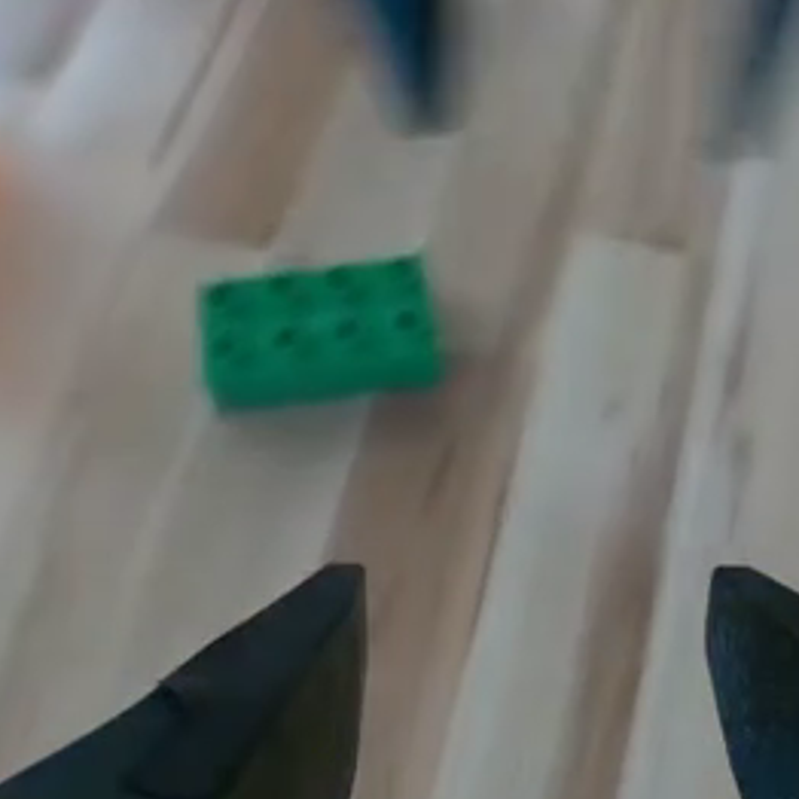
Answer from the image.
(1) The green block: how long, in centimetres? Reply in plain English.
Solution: Roughly 6.4 centimetres at its longest.
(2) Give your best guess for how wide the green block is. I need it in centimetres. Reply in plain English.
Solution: It's about 3.6 centimetres across.
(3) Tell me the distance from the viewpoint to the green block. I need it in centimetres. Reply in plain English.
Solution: I'd say 27.0 centimetres.
